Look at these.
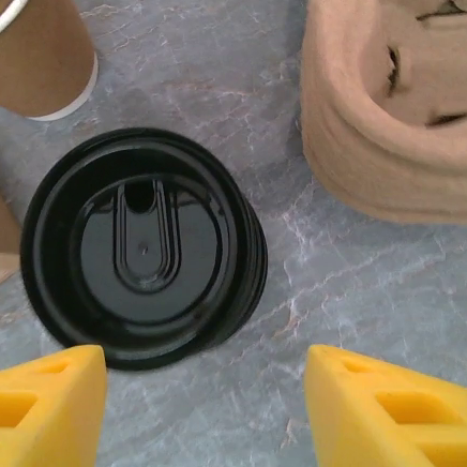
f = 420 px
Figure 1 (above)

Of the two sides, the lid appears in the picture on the left.
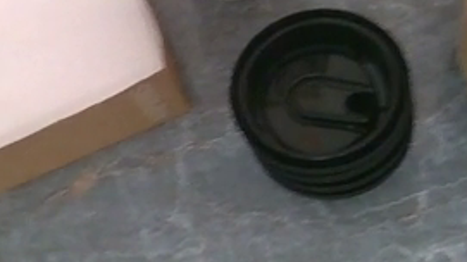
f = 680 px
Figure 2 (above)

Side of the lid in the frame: right.
